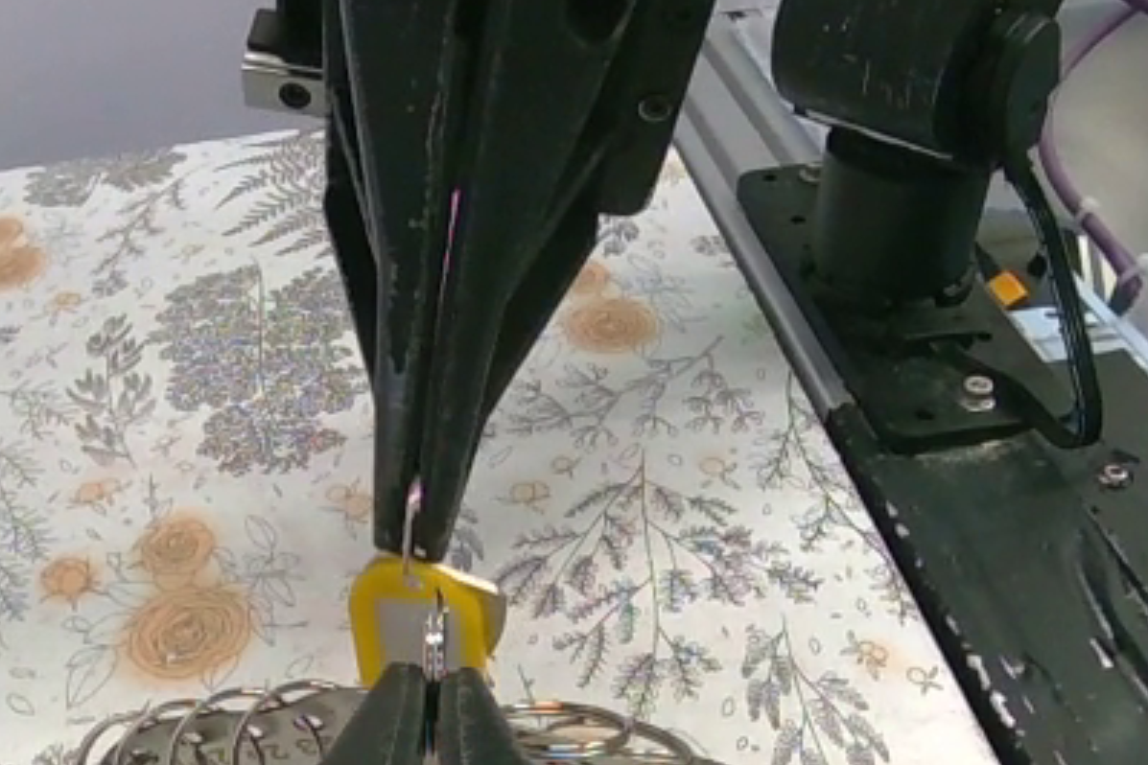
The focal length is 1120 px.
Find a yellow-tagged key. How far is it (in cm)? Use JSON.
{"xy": [401, 611], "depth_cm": 17.4}
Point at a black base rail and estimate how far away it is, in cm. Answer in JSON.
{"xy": [1025, 559], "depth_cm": 35.8}
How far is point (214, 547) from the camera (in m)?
0.399
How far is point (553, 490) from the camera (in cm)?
40.4
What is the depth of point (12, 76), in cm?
64.9
